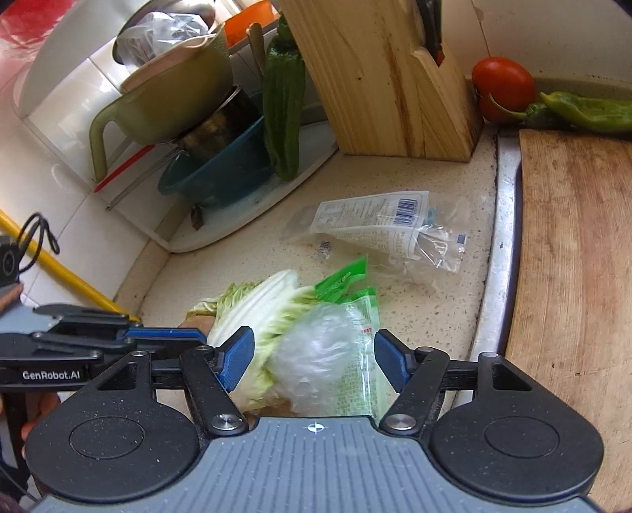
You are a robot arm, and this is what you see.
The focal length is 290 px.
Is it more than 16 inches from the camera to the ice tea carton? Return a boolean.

No ice tea carton in view.

Locate the wooden knife block and estimate the distance from the camera (inches).

column 379, row 79, 8.1 inches

Say the depth of the surface at column 107, row 379.

2.6 inches.

What's the depth of the tomato in this frame?

7.2 inches.

